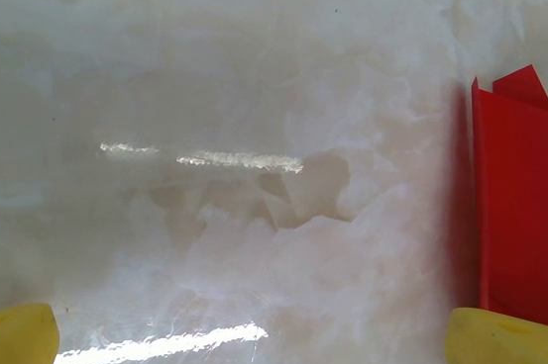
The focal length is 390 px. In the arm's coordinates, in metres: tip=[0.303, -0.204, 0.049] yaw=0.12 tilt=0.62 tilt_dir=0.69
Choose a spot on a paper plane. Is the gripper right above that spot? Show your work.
Paper plane: at (522, 211)
Spot straight below the gripper: (192, 277)
Gap right in the picture: about 0.159 m
Gap up in the picture: about 0.009 m
Picture right, in the arm's axes = (cos(yaw), sin(yaw)) = (cos(0.12), sin(0.12)) = (0.993, 0.120)
Picture up, in the arm's axes = (-sin(yaw), cos(yaw)) = (-0.120, 0.993)
Move = gap right * picture right + gap up * picture up = 0.159 * (0.993, 0.120) + 0.009 * (-0.120, 0.993) = (0.157, 0.028) m
New position = tip + move = (0.303, -0.204) + (0.157, 0.028) = (0.460, -0.176) m
Length of the move = sqrt(0.157^2 + 0.028^2) = 0.159 m
Lined up (within 0.02 m)? 0.159 >= 0.02, so no
